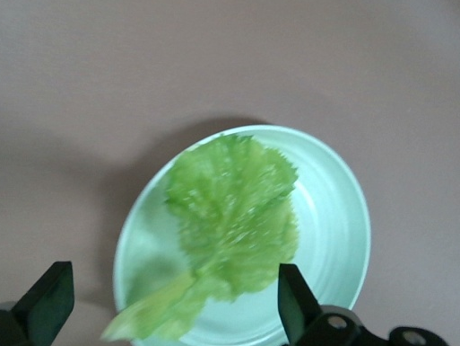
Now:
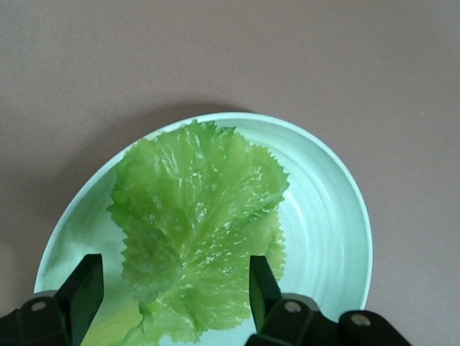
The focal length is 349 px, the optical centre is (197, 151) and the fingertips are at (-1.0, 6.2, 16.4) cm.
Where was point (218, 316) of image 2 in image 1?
[248, 282]
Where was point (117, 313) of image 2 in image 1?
[175, 277]
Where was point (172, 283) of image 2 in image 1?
[213, 256]
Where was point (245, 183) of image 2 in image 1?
[262, 178]
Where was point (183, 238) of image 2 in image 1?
[219, 222]
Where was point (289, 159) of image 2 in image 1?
[297, 156]
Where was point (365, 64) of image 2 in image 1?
[356, 75]
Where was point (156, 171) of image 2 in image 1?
[196, 173]
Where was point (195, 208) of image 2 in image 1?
[226, 199]
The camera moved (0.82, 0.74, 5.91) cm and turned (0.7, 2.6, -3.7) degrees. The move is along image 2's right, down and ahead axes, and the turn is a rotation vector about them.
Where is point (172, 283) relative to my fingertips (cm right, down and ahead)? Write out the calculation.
In image 1: (213, 256)
Lens distortion: small
With the camera's turn undone = (213, 256) rotated by (-0.7, -2.6, 3.7) degrees = (190, 261)
Parallax in y = 261 - 283 = -22 px
Pixels from centre = 261 - 151 = 110 px
Depth = (focal length * move down - pixels from centre * move ahead) / parallax = (349 * 0.74 - 110 * 5.91) / (-22) = (258.26 - 650.1) / (-22) = -391.84 / (-22) = 17.8 cm
Right of the camera = (x - centre x) * depth / focal length = (172 - 197) * 17.8 / 349 = -1.3 cm
Down from the camera = (y - centre y) * depth / focal length = (283 - 151) * 17.8 / 349 = 6.7 cm
From the fingertips = (right, down, depth) - fingertips = (-1.3, 6.7, 17.8) - (-1.0, 6.2, 16.4) = (-0.3, 0.5, 1.4) cm
Between the fingers? maybe
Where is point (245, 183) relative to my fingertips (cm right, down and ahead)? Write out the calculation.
In image 1: (262, 178)
Lens distortion: small
With the camera's turn undone = (262, 178) rotated by (-0.7, -2.6, 3.7) degrees = (244, 186)
Parallax in y = 186 - 183 = 3 px, too small to triangulate
Estimated depth: about 18.1 cm
Right of the camera = (x - centre x) * depth / focal length = (245 - 197) * 18.1 / 349 = 2.5 cm
Down from the camera = (y - centre y) * depth / focal length = (183 - 151) * 18.1 / 349 = 1.7 cm
From the fingertips = (right, down, depth) - fingertips = (2.5, 1.7, 18.1) - (-1.0, 6.2, 16.4) = (3.5, -4.5, 1.7) cm
Between the fingers? no
